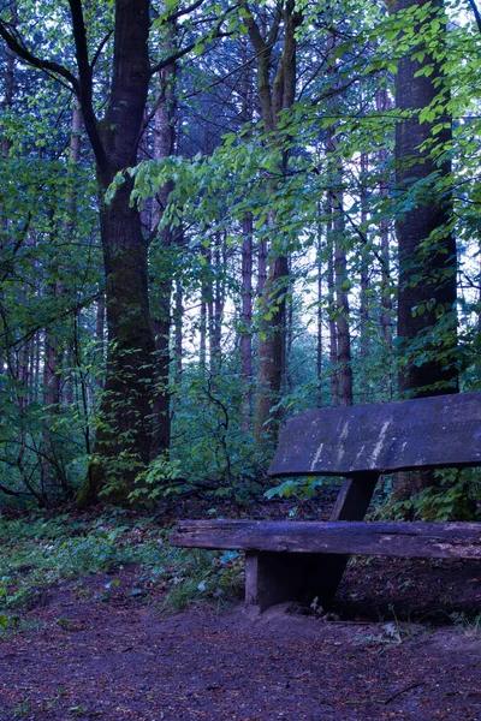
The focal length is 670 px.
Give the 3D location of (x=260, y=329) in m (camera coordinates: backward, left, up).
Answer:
(-8.87, -0.26, 0.41)

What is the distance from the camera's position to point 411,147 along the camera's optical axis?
20.6 feet

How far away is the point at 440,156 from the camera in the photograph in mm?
5820

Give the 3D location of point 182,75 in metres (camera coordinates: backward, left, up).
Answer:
(-17.17, 1.50, 7.37)

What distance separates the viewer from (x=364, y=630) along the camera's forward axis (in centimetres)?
393

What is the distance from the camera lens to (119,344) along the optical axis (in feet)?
29.6

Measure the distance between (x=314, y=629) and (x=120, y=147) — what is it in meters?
7.71

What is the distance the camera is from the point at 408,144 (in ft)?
20.7

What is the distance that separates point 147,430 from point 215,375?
246cm

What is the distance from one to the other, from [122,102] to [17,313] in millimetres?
3450

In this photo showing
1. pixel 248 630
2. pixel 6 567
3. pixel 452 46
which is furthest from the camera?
pixel 6 567

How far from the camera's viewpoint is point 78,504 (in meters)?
8.93

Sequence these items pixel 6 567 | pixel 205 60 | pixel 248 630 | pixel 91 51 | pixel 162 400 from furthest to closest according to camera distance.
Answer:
pixel 205 60 > pixel 91 51 > pixel 162 400 > pixel 6 567 > pixel 248 630

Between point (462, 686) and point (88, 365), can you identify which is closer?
point (462, 686)

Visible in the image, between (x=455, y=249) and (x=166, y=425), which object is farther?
(x=166, y=425)

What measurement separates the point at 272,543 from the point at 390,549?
84 cm

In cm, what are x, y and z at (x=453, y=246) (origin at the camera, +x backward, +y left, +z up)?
(-587, -188, 100)

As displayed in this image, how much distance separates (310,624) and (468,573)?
4.79 ft

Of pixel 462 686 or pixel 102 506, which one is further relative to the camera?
pixel 102 506

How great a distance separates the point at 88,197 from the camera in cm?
1056

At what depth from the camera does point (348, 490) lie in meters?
4.57

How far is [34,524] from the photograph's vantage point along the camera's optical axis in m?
8.73

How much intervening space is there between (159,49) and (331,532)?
12038 millimetres
